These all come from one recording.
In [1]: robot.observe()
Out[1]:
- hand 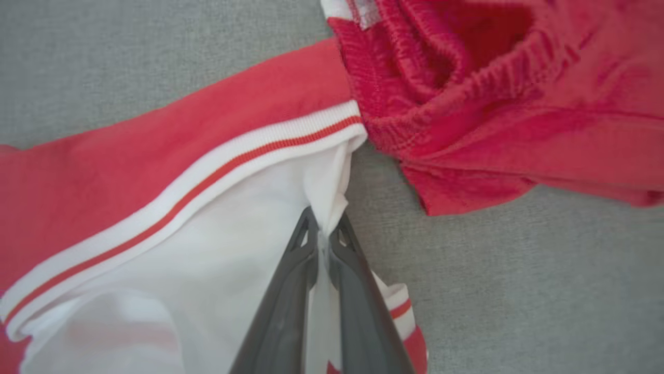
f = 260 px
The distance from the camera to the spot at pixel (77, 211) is 12.0 cm.
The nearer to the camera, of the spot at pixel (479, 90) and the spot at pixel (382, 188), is the spot at pixel (479, 90).
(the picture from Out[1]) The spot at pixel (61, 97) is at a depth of 13.7 cm.
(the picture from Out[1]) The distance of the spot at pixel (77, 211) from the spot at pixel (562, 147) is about 21.4 cm.
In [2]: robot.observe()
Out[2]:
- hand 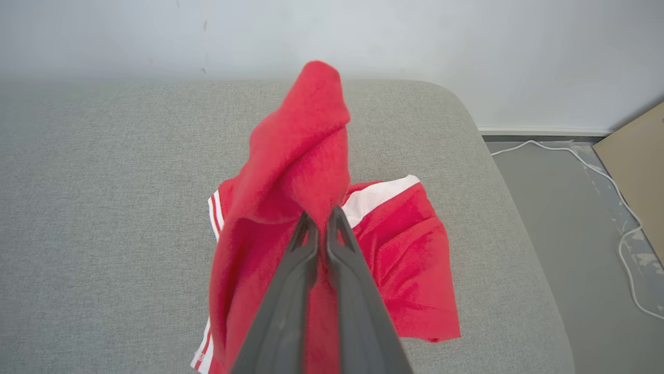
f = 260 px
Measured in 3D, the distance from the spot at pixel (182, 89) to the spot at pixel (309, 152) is 34.2 cm.
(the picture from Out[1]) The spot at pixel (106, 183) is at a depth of 12.3 cm.
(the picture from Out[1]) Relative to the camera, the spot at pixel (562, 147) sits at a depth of 9.2 cm.
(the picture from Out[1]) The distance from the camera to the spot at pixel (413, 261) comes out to 12.2 cm.
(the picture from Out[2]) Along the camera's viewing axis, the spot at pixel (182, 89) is 35.0 cm out.
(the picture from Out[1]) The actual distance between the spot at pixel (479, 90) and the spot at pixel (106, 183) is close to 16.4 cm.
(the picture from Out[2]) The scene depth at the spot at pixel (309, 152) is 10.1 cm.
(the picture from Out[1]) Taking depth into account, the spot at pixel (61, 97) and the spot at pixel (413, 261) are 21.1 cm apart.
